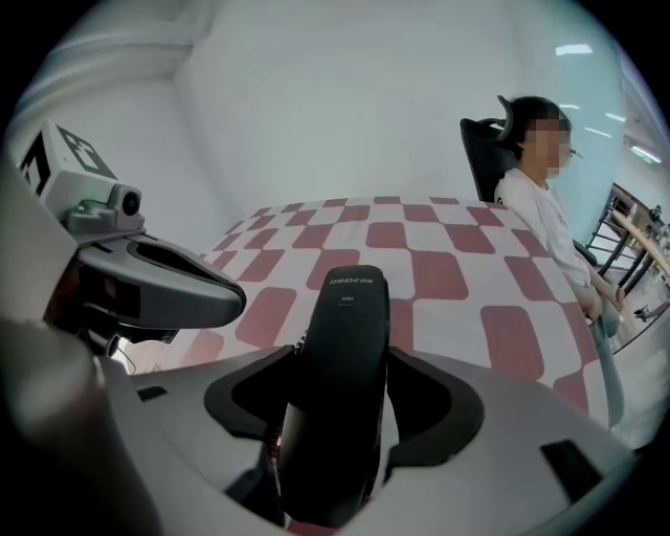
Is it the handset near x=351, y=336 or the spot at x=308, y=292 that's farther from the camera?
(A) the handset near x=351, y=336
(B) the spot at x=308, y=292
B
Give me the depth of the spot at x=450, y=215.
(A) 12.4 cm
(B) 2.7 cm
(C) 5.8 cm
(D) 26.9 cm
D
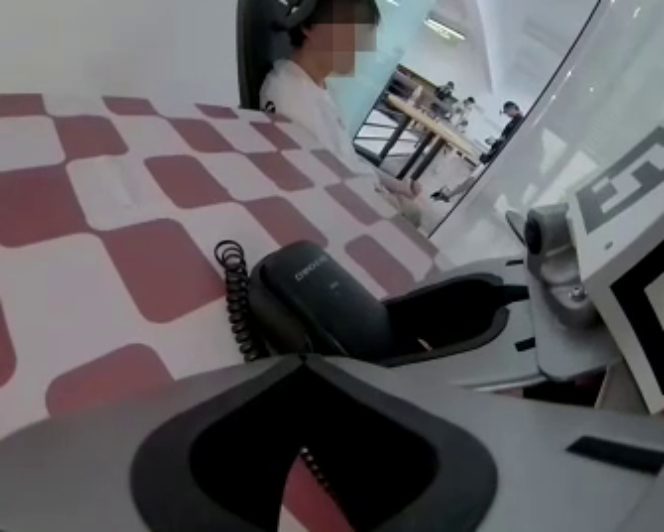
Is it the spot at x=550, y=84 or the handset near x=332, y=296 that's farther from the camera?
(A) the spot at x=550, y=84
(B) the handset near x=332, y=296
A
Give me the depth of the spot at x=550, y=336.
(A) 10.6 cm
(B) 28.1 cm
(C) 17.2 cm
A
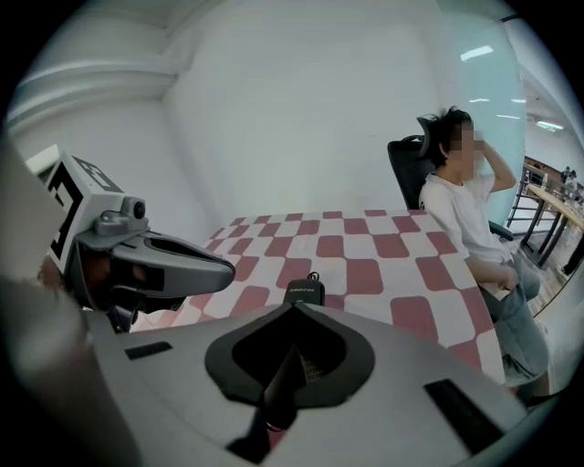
Is it the spot at x=217, y=224 or the dark chair near x=401, y=163 that's farther from the camera?
(A) the dark chair near x=401, y=163
(B) the spot at x=217, y=224
B
Give me the depth of the spot at x=234, y=260.
(A) 36.4 cm
(B) 22.4 cm
(C) 59.2 cm
A
